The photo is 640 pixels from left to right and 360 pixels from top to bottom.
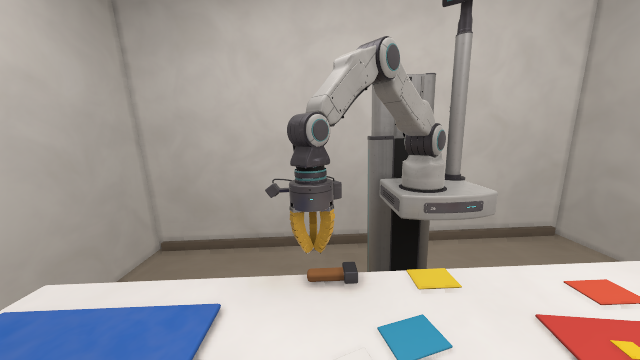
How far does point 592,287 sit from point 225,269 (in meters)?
1.941

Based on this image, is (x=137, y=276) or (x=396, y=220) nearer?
(x=396, y=220)

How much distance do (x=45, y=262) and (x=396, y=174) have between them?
1.942 metres

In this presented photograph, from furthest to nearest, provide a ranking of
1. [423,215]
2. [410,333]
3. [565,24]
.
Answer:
[565,24]
[423,215]
[410,333]

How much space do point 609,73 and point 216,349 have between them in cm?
296.1

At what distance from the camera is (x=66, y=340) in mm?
360

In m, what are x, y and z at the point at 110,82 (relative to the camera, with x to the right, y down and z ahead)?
(-1.582, -0.736, 1.725)

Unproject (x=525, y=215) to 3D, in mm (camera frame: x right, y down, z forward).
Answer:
(1951, 337, 2170)

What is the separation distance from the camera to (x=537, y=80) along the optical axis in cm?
192.1

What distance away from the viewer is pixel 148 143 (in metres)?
1.984

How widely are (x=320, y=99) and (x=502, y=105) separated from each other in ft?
7.367

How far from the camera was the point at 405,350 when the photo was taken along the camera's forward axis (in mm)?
334

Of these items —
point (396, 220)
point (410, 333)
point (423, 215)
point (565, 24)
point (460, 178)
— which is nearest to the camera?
point (410, 333)

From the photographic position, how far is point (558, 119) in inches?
78.34

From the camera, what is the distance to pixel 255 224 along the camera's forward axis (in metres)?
2.151

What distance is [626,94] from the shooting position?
1.660m

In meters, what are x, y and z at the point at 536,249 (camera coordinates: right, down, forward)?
(1.833, 0.588, 1.934)

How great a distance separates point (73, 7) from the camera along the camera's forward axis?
1478 millimetres

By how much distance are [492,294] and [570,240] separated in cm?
253.5

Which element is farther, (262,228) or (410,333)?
(262,228)

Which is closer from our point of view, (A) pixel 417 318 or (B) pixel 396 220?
(A) pixel 417 318

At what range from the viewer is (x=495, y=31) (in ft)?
6.037

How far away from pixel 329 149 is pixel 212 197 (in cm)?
115.4
